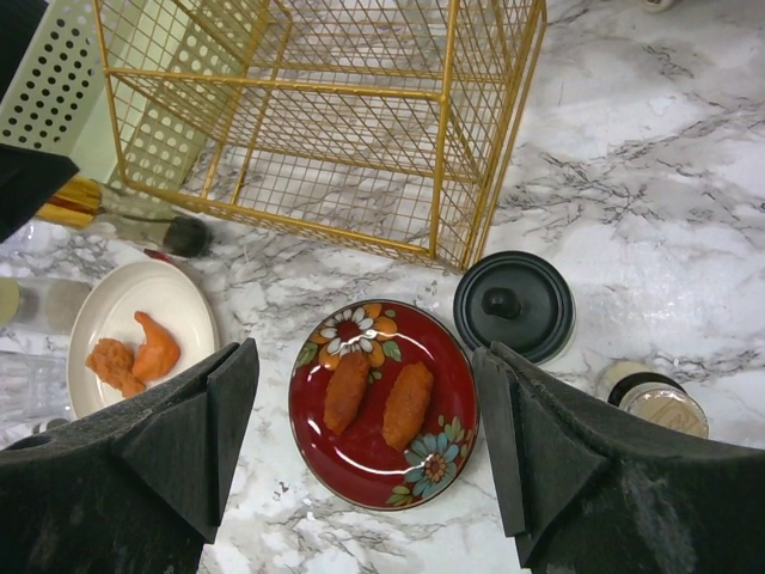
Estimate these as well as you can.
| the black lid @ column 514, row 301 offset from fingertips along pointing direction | 5.3 centimeters |
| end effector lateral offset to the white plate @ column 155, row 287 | Left 23.1 centimeters |
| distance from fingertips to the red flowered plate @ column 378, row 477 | 24.7 centimeters |
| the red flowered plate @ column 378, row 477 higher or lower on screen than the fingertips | Lower |
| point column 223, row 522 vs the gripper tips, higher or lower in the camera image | Lower |
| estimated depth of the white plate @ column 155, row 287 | 48.2 centimeters |
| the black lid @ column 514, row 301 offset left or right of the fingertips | Right 6.5 centimeters |
